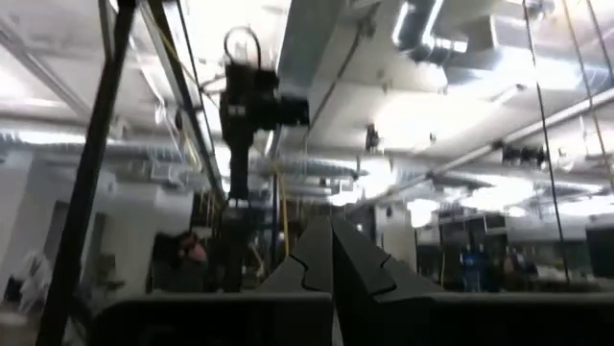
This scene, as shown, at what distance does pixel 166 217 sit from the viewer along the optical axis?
4.517m

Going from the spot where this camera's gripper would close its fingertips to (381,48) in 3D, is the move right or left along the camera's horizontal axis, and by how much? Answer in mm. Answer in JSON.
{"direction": "right", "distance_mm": 684}

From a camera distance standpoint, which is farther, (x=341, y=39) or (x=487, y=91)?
(x=487, y=91)

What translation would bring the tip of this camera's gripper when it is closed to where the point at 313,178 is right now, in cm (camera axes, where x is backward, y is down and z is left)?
(-515.7, 4.0, -14.0)

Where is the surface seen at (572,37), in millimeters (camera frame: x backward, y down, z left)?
(-2556, -1128, -2215)

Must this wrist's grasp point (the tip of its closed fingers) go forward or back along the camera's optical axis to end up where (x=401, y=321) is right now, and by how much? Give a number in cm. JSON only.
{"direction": "back", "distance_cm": 5.8}

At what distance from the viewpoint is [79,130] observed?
375.4cm

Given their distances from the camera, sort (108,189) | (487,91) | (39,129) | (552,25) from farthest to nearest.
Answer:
(108,189), (39,129), (487,91), (552,25)

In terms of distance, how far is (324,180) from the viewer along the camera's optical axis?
5263mm

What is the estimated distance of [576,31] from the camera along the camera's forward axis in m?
2.499

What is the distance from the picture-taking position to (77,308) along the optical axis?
0.661m

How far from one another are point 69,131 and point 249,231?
161.89 inches

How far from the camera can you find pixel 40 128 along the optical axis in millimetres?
3699

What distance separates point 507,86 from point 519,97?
34.2cm

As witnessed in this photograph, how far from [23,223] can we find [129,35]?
171.56 inches

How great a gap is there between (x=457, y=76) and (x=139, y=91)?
11.071 ft

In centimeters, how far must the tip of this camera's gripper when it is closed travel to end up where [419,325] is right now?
6.5

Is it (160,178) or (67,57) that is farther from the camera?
(160,178)

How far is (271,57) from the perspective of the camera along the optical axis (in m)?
2.843

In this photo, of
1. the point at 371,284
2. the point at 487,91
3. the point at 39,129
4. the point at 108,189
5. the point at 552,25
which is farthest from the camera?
the point at 108,189

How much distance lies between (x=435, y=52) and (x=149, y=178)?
4097 millimetres

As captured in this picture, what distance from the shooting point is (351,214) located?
5218 mm

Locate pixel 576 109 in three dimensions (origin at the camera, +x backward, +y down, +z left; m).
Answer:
(-3.254, -0.691, -2.863)

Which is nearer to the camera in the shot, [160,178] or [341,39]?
[341,39]

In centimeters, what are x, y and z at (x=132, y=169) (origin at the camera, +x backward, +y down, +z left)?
(-460.1, -7.6, 253.6)

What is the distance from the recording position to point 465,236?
4.780 meters

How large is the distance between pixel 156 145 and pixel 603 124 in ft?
17.712
